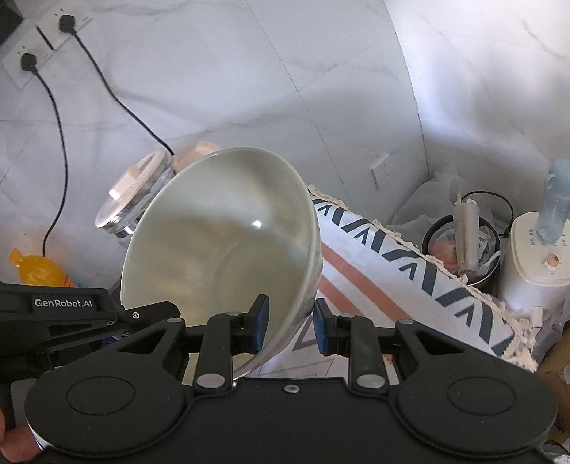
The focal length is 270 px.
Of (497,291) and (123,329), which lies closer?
(123,329)

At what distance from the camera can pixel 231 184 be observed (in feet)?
0.601

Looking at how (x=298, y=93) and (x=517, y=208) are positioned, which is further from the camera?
(x=517, y=208)

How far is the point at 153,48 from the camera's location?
343mm

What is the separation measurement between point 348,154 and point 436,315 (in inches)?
20.68

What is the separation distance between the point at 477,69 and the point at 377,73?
0.273 meters

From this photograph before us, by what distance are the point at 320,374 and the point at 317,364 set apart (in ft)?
0.036

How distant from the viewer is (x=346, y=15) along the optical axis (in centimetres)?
47.7

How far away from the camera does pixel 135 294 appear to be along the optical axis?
0.527ft

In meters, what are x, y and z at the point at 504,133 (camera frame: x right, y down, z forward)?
(0.586, -0.268, 0.515)

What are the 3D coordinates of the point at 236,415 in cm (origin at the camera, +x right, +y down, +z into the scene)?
(-1.0, 3.7, 4.5)

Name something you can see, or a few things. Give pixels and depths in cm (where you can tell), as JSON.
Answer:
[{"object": "patterned tablecloth", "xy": [412, 266], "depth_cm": 27.2}, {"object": "bin", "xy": [439, 244], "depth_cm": 63.6}, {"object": "white appliance", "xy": [536, 266]}]

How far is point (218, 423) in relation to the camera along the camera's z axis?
0.042 m

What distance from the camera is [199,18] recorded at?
351mm

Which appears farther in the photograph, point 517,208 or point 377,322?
point 517,208

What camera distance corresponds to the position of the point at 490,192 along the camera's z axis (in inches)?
27.59

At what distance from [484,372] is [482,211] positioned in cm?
90.2

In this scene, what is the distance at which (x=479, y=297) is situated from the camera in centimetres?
22.3
